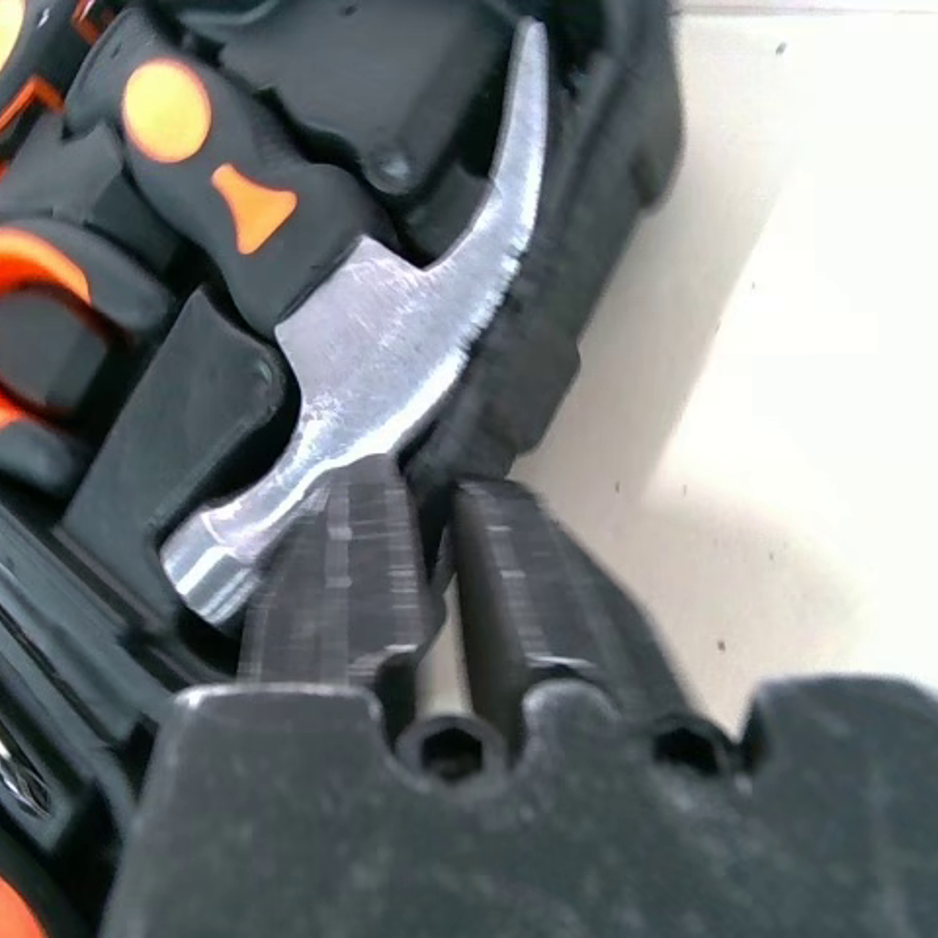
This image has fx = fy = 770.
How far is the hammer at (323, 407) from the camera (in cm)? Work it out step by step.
Actual size ≈ 8.4 cm
Endpoints: (176, 589), (546, 135)
Size in pixels = √((546 - 176)² + (589 - 135)²) = 586 px
Depth = focal length × actual size / size in pixels = 770 × 8.4 / 586 = 11.0 cm
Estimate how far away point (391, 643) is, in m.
0.065
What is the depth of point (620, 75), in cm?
10.5
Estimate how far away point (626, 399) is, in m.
0.121
